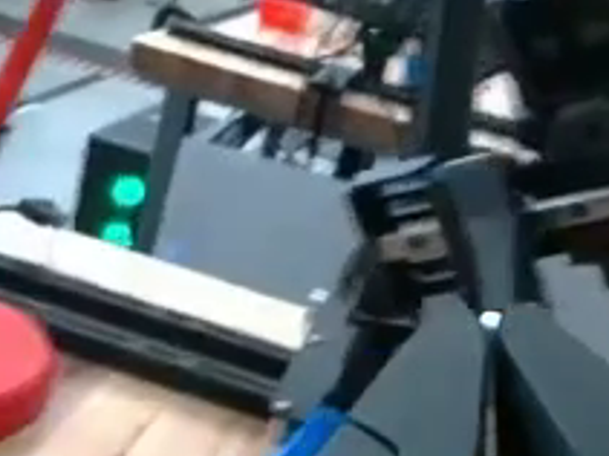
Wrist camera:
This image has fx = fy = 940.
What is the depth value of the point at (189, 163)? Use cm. 163.9
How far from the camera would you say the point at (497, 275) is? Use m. 0.279
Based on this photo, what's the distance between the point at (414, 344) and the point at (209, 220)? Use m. 1.576
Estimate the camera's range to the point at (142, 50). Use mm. 1707
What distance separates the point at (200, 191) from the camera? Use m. 1.645
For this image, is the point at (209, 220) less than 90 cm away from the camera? No.
